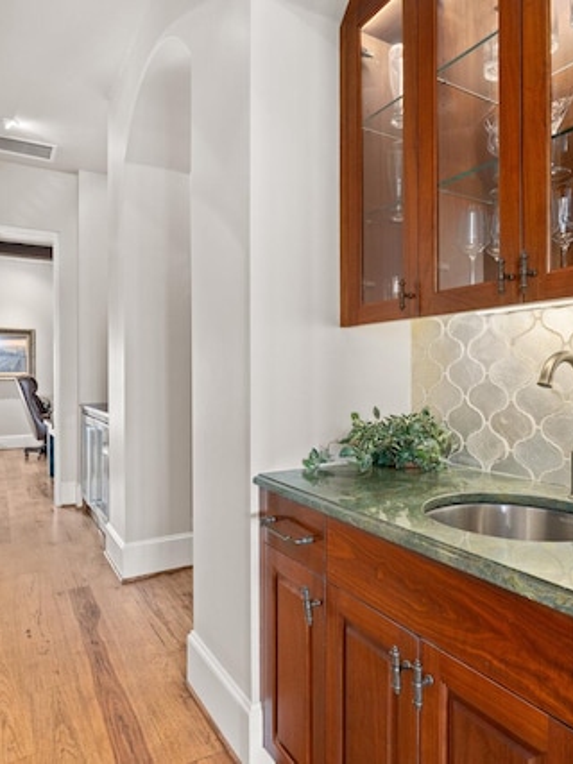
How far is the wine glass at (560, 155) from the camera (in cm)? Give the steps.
Edges: (559, 135), (561, 181)
Physical size ≈ 10.2 cm
Apparent size = √((561 − 559)² + (181 − 135)²) = 46 px
Focal length ≈ 530 px
Distance from the camera = focal length × physical size ÷ apparent size = 530 × 10.2 ÷ 46 = 117.5 cm
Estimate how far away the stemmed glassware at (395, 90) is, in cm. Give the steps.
Edges: (396, 43), (395, 128)
Physical size ≈ 25.6 cm
Apparent size = √((396 − 395)² + (128 − 43)²) = 85 px
Distance from the camera = focal length × physical size ÷ apparent size = 530 × 25.6 ÷ 85 = 159.6 cm
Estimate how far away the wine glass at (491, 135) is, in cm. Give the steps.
Edges: (493, 108), (495, 156)
Physical size ≈ 11.8 cm
Apparent size = √((495 − 493)² + (156 − 108)²) = 48 px
Distance from the camera = focal length × physical size ÷ apparent size = 530 × 11.8 ÷ 48 = 130.3 cm
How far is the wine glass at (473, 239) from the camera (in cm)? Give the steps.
Edges: (474, 204), (474, 284)
Physical size ≈ 21.0 cm
Apparent size = 284 − 204 = 80 px
Distance from the camera = focal length × physical size ÷ apparent size = 530 × 21.0 ÷ 80 = 139.1 cm
